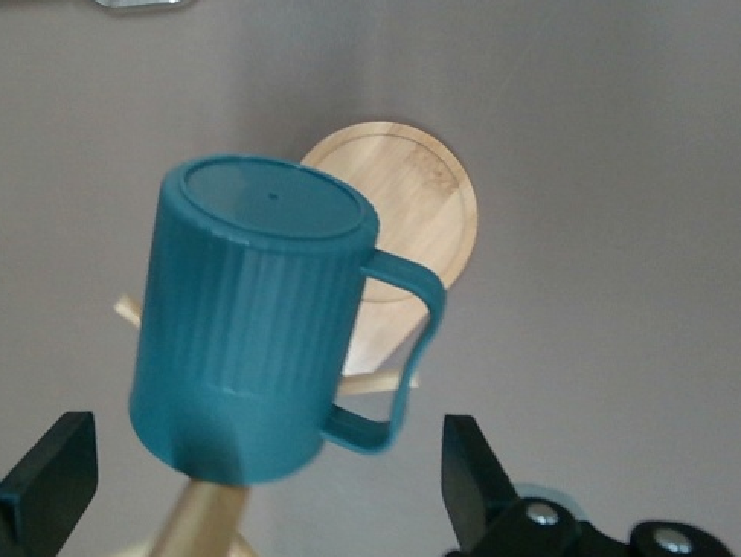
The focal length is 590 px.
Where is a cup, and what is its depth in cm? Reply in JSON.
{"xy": [247, 328], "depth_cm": 18.4}
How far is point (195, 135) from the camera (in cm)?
44.0
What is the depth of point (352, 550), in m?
0.454
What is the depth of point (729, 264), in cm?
41.6
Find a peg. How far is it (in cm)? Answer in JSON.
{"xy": [195, 531], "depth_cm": 17.9}
